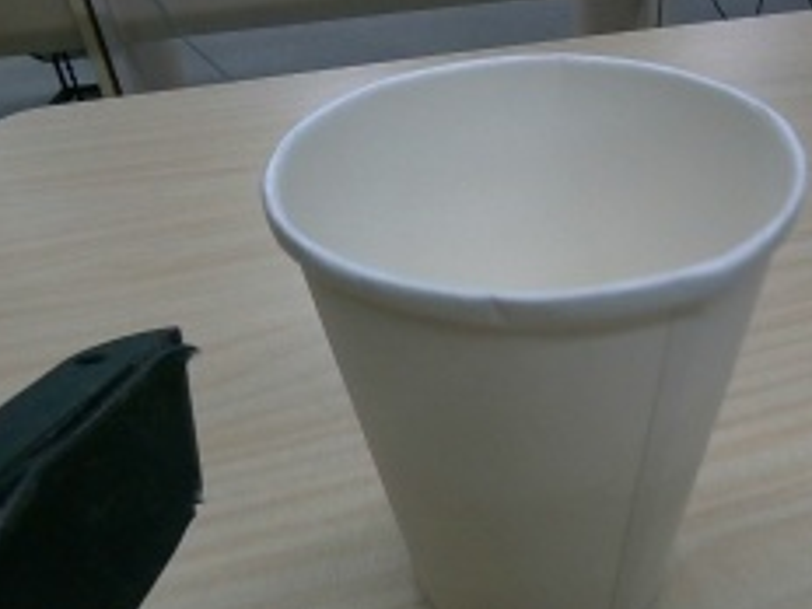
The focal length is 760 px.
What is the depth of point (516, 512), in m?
0.11
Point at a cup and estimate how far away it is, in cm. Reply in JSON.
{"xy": [533, 348], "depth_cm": 8.6}
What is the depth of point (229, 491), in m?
0.17
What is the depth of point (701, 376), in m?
0.10
